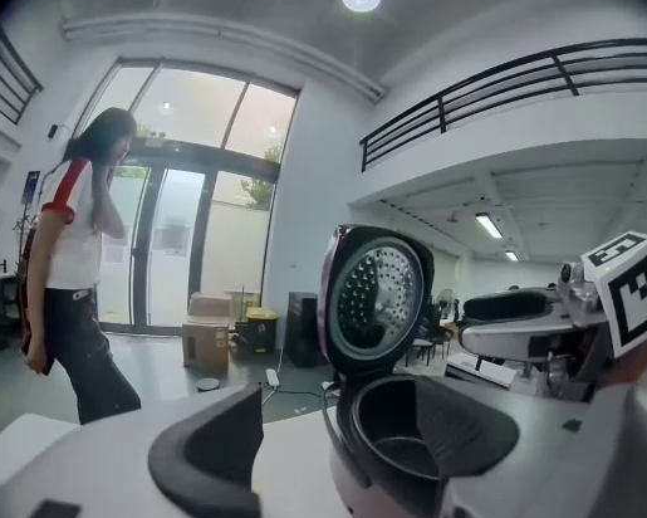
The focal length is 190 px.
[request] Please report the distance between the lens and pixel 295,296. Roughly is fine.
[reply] 2.2 metres.
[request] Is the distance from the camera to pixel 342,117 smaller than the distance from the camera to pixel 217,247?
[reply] No.
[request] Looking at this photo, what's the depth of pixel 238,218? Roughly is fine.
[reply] 2.7 metres.
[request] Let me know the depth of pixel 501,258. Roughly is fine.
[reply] 4.1 metres.
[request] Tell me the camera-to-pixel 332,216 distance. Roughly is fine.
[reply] 3.0 metres.
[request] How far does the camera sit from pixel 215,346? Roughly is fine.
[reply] 1.7 metres.
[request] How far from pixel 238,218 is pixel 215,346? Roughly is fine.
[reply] 1.8 metres.
